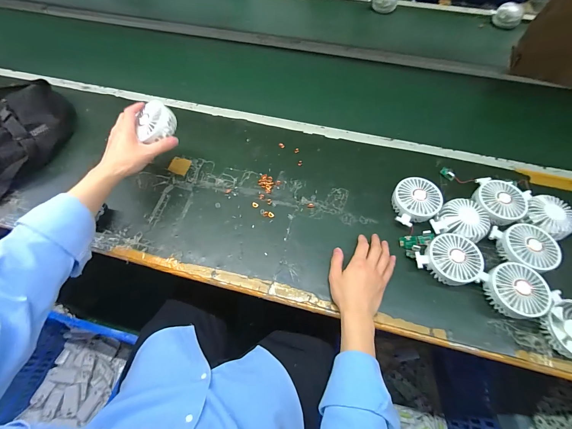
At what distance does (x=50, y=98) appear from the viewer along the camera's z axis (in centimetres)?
63.0

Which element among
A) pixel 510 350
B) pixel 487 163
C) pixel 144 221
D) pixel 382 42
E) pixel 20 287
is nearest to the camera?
pixel 20 287

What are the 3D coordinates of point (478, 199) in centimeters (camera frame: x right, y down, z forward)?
(37.3, -2.9, 53.5)

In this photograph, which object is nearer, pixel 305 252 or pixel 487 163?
pixel 305 252

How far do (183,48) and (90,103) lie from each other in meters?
0.36

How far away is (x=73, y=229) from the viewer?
1.366 feet

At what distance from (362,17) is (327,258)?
0.95 m

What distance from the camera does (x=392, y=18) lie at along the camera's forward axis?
1011mm

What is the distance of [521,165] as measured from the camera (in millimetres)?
620

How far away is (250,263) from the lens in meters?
0.52

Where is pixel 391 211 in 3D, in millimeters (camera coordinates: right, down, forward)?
(213, -7, 559)

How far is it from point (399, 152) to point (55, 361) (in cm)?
130.1

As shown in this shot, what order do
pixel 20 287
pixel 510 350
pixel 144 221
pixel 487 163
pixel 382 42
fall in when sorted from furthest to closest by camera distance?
1. pixel 382 42
2. pixel 487 163
3. pixel 144 221
4. pixel 510 350
5. pixel 20 287

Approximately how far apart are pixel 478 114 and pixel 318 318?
840mm

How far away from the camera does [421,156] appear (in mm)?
634

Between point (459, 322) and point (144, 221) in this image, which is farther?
point (144, 221)

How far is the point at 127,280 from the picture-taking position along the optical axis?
130.2cm

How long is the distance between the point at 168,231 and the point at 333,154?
1.296 feet

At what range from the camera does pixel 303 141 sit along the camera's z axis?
0.66m

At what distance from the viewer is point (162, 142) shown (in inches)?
20.02

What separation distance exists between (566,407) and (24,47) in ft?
5.71

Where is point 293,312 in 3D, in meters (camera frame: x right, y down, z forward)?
(0.030, 0.397, 1.119)
